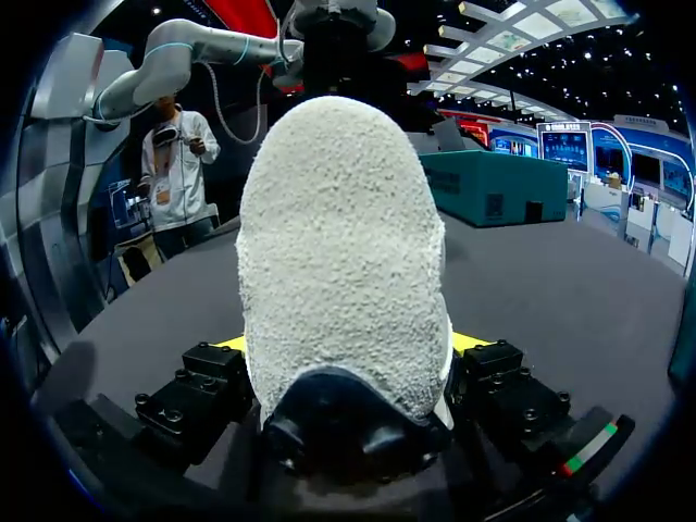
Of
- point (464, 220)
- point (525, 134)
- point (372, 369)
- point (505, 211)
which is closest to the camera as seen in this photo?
point (372, 369)

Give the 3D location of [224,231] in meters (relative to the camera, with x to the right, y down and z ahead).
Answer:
(-0.334, -0.050, 0.534)

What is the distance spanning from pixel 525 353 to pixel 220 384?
0.563 feet

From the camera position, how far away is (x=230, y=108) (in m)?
2.23

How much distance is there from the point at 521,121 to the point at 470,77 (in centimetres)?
196.9

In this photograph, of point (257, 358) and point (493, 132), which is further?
point (493, 132)

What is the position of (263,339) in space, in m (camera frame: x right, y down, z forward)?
(-0.027, 0.027, 0.063)

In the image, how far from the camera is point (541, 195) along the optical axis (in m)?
0.36

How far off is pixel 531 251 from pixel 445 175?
28.8cm

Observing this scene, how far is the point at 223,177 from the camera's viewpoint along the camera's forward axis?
2.41 meters

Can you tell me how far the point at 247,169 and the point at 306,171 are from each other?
2.81m

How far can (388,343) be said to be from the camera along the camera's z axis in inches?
2.34

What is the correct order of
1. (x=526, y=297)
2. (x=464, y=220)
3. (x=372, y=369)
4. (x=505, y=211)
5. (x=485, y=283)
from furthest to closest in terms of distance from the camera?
(x=464, y=220), (x=505, y=211), (x=485, y=283), (x=526, y=297), (x=372, y=369)

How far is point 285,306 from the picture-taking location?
0.06m

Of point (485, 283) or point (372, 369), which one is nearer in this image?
point (372, 369)

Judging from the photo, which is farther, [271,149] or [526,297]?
[526,297]

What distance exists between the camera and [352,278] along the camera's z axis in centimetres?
6.1

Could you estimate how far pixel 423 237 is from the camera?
6.6 centimetres

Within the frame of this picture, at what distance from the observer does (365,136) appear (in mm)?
64

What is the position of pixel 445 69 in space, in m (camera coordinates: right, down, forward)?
(2.166, -4.255, 3.849)

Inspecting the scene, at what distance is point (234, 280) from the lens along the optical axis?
0.865 ft

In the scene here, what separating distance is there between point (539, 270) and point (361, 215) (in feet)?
0.87

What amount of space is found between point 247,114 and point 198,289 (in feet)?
9.40
